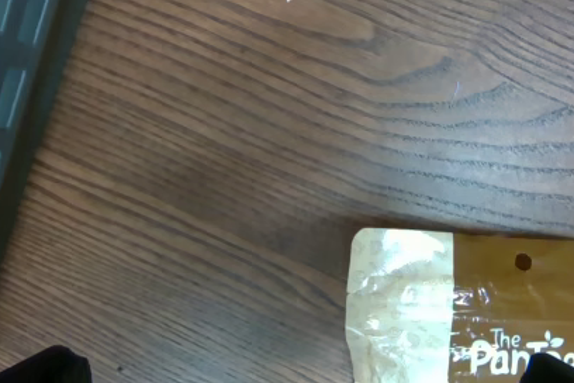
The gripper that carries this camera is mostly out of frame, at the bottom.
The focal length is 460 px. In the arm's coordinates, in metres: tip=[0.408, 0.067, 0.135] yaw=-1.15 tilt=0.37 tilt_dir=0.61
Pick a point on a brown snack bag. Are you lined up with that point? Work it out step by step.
Brown snack bag: at (467, 302)
Where the gripper would land: (316, 252)
Offset right in the picture ≈ 0.064 m
Offset up in the picture ≈ -0.011 m
Picture right, in the arm's axes = (cos(yaw), sin(yaw)) = (cos(-1.15), sin(-1.15)) = (0.408, -0.913)
Picture up, in the arm's axes = (-sin(yaw), cos(yaw)) = (0.913, 0.408)
Move = offset right × picture right + offset up × picture up = 0.064 × (0.408, -0.913) + (-0.011) × (0.913, 0.408) = (0.016, -0.063) m
Target = tip + move = (0.408, 0.067) + (0.016, -0.063) = (0.424, 0.004) m
Length of the move = √(0.016² + (-0.063)²) = 0.065 m
Lined up (within 0.02 m)? 0.065 ≥ 0.02, so no
